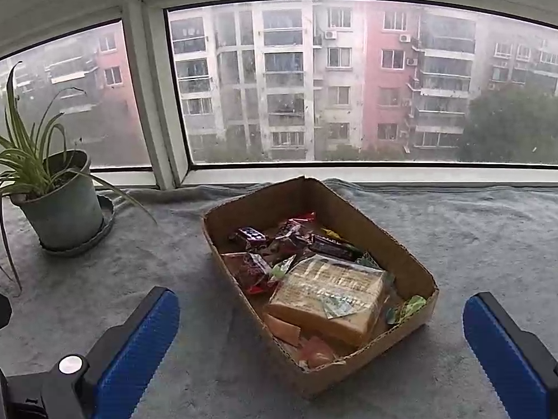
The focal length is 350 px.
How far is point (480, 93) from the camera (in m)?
0.51
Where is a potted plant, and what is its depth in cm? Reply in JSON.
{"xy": [32, 190], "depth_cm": 38.2}
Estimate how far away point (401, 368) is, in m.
0.31
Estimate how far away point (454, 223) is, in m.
0.49
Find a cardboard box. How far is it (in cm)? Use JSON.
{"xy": [265, 208], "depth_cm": 46.9}
